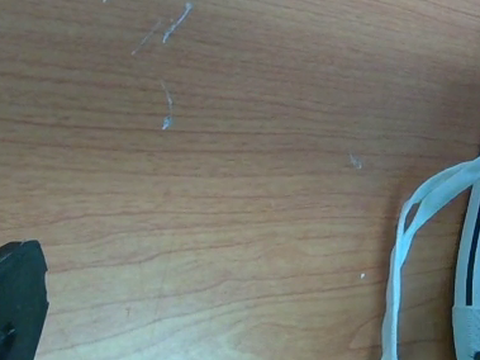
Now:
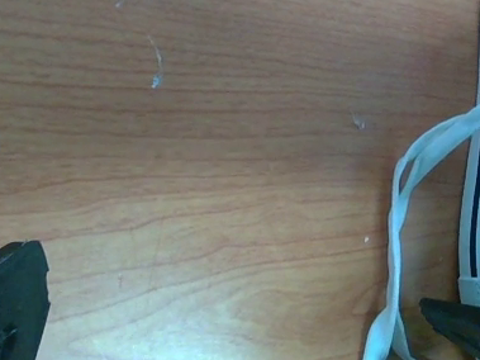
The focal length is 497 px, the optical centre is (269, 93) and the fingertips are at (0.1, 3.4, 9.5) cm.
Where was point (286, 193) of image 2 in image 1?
[287, 229]
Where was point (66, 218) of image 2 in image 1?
[80, 251]
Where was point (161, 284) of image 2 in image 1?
[166, 315]
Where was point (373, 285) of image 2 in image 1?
[369, 319]
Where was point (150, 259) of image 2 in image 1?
[156, 291]
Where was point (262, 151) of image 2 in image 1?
[264, 189]
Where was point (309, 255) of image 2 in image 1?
[307, 290]
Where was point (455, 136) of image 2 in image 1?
[459, 182]
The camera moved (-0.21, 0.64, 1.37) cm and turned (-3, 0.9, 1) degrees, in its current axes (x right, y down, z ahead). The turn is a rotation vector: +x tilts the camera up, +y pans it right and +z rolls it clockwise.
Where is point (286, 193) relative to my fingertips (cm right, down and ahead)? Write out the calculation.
In image 1: (287, 229)
Lens distortion: small
With the camera's turn undone = (287, 229) rotated by (3, -0.9, -1) degrees = (281, 201)
Parallax in y = 201 - 193 = 8 px, too small to triangulate
Depth by eye ~ 19.8 cm
Right of the camera = (x - centre x) * depth / focal length = (286 - 269) * 19.8 / 497 = 0.7 cm
Down from the camera = (y - centre y) * depth / focal length = (193 - 93) * 19.8 / 497 = 4.0 cm
From the fingertips = (right, down, depth) - fingertips = (0.7, 4.0, 19.8) - (0.1, 3.4, 9.5) = (0.6, 0.6, 10.3) cm
Would the fingertips close on that exact spot? no
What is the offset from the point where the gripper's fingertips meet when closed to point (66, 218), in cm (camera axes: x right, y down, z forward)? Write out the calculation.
In image 1: (80, 251)
Lens distortion: small, but there's too little parallax to triangulate reliably
Depth by eye ~ 16.0 cm
Right of the camera = (x - centre x) * depth / focal length = (66 - 269) * 16.0 / 497 = -6.5 cm
Down from the camera = (y - centre y) * depth / focal length = (218 - 93) * 16.0 / 497 = 4.0 cm
From the fingertips = (right, down, depth) - fingertips = (-6.5, 4.0, 16.0) - (0.1, 3.4, 9.5) = (-6.6, 0.6, 6.5) cm
Would the fingertips close on that exact spot? no
